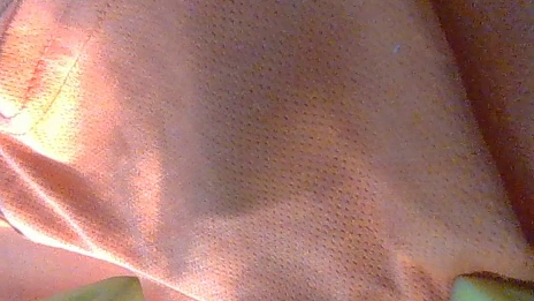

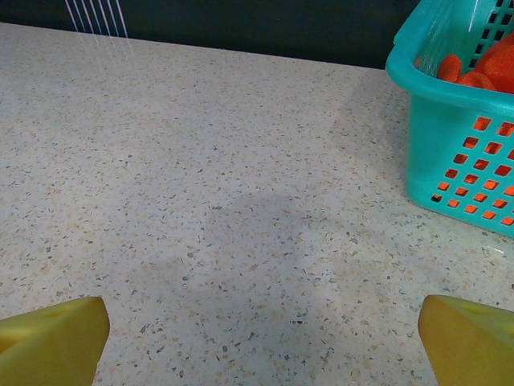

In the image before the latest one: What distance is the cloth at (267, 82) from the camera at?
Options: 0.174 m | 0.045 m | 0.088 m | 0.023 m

0.088 m

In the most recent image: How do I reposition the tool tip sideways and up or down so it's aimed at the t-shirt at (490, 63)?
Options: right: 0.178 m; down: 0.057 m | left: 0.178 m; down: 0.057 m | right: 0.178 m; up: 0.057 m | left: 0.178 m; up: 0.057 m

right: 0.178 m; up: 0.057 m

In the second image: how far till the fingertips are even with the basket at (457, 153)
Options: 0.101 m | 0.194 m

0.101 m

